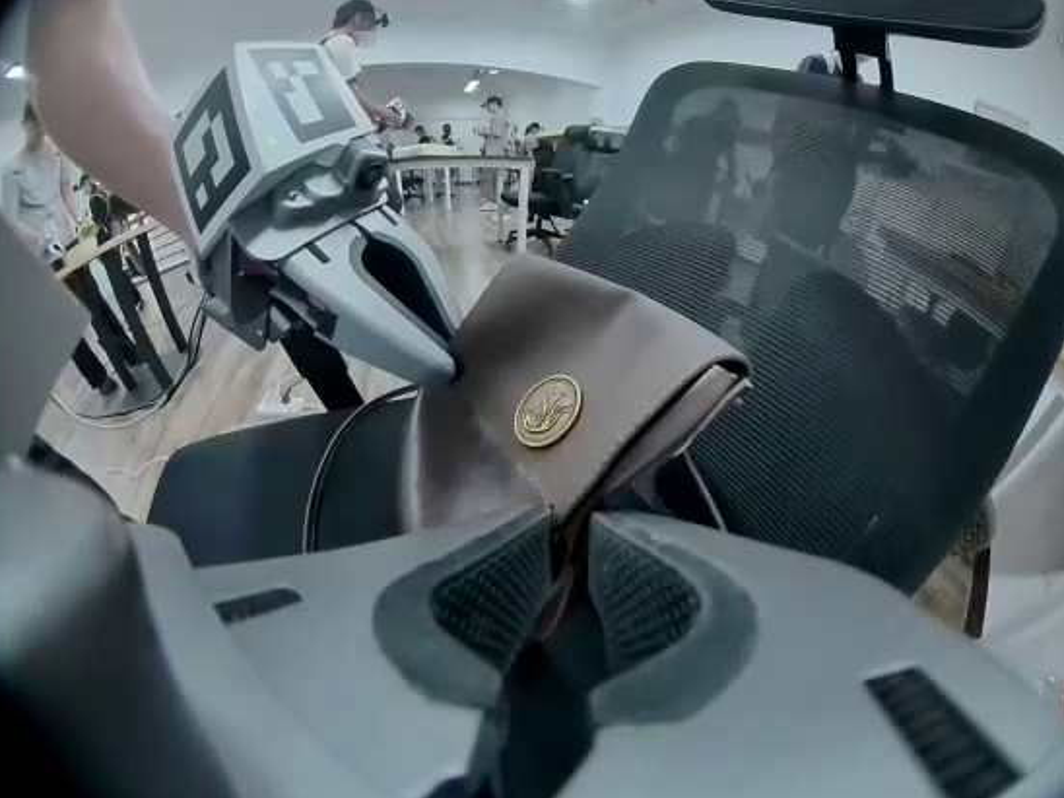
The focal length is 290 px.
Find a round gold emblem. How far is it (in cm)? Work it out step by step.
Location: (548, 410)
Endpoints: (518, 440), (576, 383)
Apparent span = √((576 − 518)² + (440 − 383)²) = 81 px
Actual span ≈ 3.6 cm
Depth = focal length × actual span / apparent span = 290 × 3.6 / 81 = 12.9 cm
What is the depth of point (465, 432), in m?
0.143
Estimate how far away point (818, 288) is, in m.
0.174
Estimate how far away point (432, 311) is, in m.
0.165
